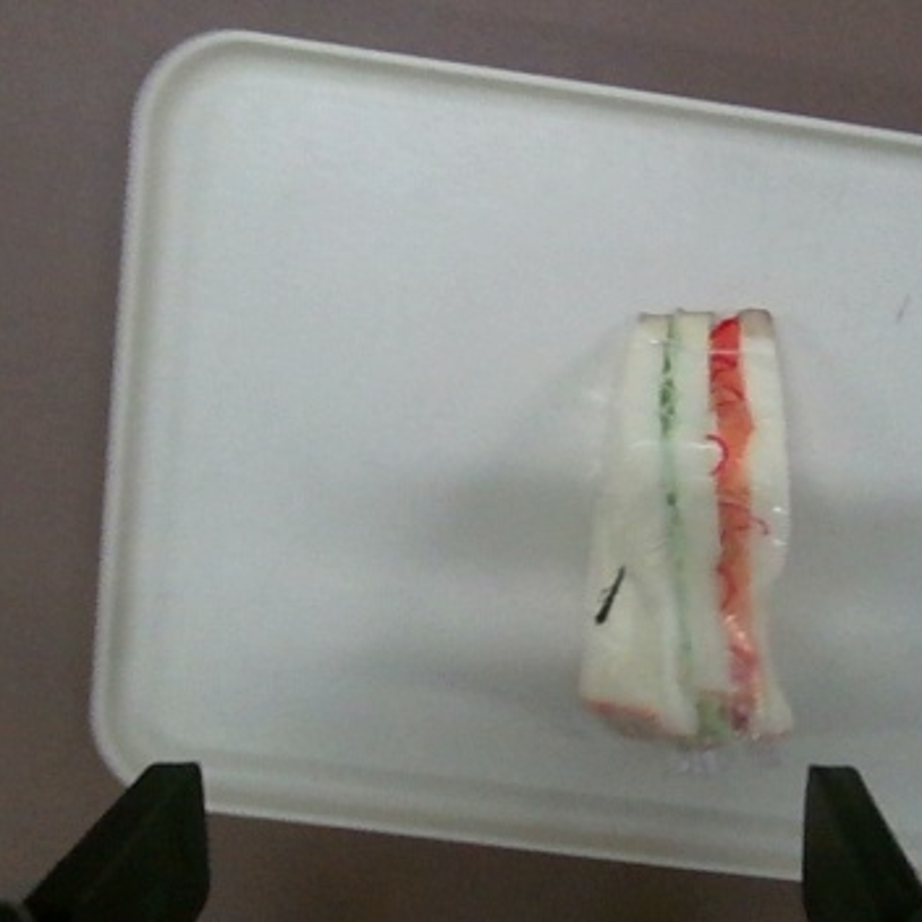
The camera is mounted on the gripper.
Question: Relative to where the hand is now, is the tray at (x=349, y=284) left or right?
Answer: Confirmed: left.

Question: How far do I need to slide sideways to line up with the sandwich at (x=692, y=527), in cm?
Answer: 4.6 cm right.

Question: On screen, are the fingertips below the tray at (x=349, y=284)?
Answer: Yes.

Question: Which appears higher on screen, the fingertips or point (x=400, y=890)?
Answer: The fingertips are higher in the image.

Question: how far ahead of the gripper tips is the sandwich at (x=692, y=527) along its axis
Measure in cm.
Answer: The sandwich at (x=692, y=527) is 15.8 cm ahead.

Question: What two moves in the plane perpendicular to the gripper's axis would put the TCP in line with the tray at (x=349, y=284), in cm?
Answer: Move the gripper 6.6 cm left and 7.8 cm up.

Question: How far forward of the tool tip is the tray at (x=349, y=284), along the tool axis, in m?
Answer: Around 0.190 m forward.

